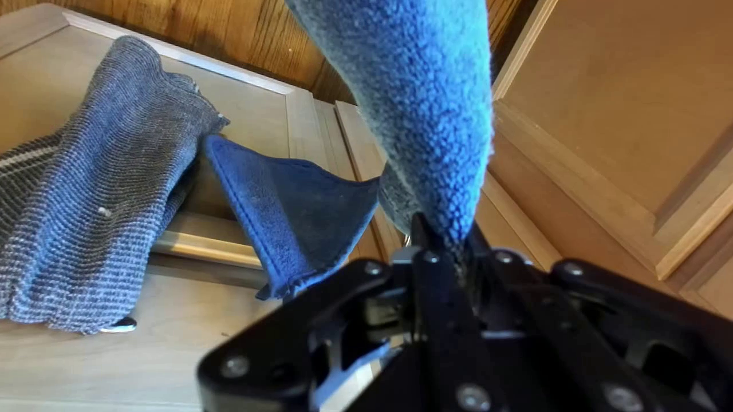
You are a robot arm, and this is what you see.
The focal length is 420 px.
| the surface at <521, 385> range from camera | 0.082 m |
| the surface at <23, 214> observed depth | 0.251 m |
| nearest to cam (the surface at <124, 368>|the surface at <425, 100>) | the surface at <425, 100> |
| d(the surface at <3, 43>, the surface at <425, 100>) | 0.665 m |
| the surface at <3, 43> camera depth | 0.547 m |
